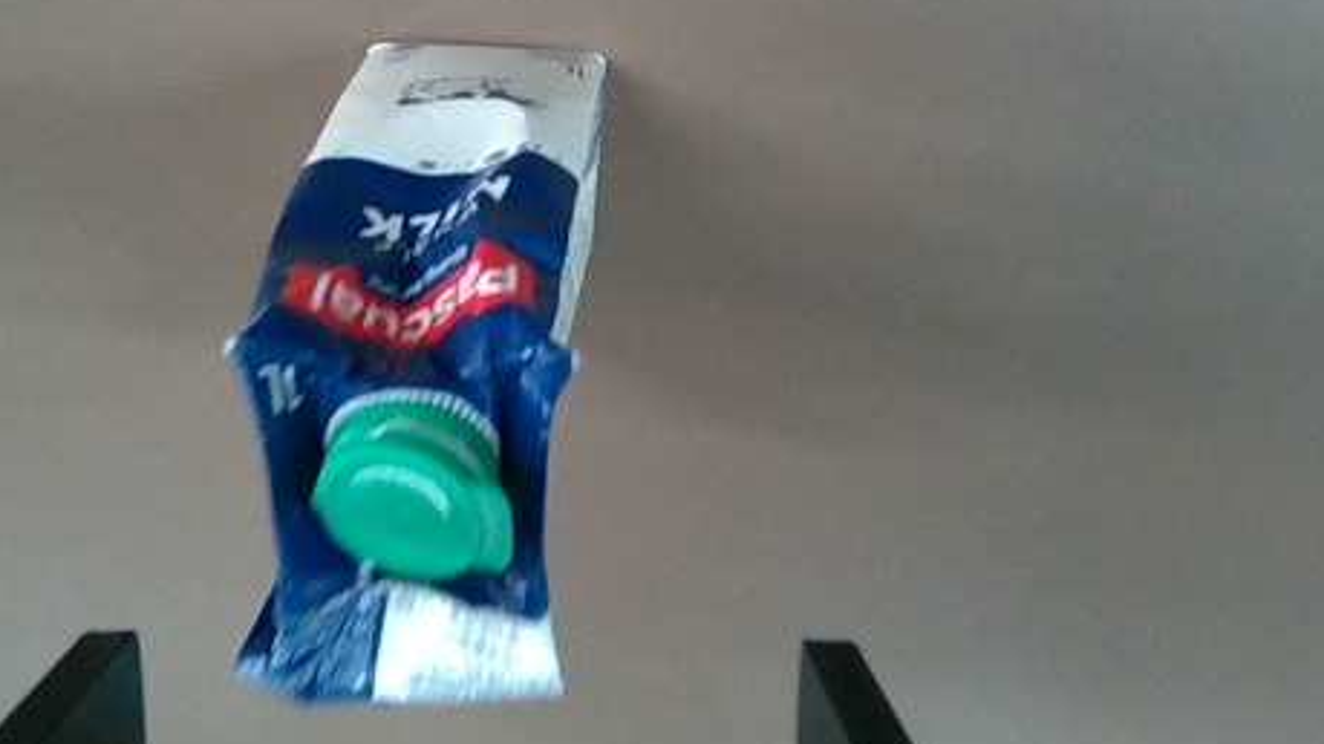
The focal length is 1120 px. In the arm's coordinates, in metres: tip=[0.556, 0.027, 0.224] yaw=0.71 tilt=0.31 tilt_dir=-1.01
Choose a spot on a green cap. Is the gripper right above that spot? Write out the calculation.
Green cap: pixel (411, 500)
Going straight down, the gripper lands at: (499, 532)
Gap right in the picture ≈ -0.015 m
Gap up in the picture ≈ 0.007 m
Picture right, in the arm's axes = (cos(yaw), sin(yaw)) = (cos(0.71), sin(0.71)) = (0.758, 0.652)
Picture up, in the arm's axes = (-sin(yaw), cos(yaw)) = (-0.652, 0.758)
Move = gap right · picture right + gap up · picture up = -0.015 · (0.758, 0.652) + 0.007 · (-0.652, 0.758) = (-0.016, -0.004) m
Goal = tip + move = (0.556, 0.027) + (-0.016, -0.004) = (0.540, 0.023) m
Distance to move = √((-0.016)² + (-0.004)²) = 0.016 m
Lined up (within 0.02 m)? 0.016 < 0.02, so yes
